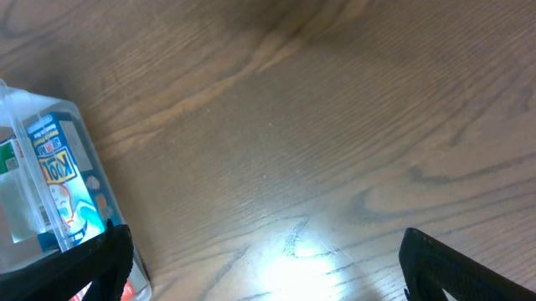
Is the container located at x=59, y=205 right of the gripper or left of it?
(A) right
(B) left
B
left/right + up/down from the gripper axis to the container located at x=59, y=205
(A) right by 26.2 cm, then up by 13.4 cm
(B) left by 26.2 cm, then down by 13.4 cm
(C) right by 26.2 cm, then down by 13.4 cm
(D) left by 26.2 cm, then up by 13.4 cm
B
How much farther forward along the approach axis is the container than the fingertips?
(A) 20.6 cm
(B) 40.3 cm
A
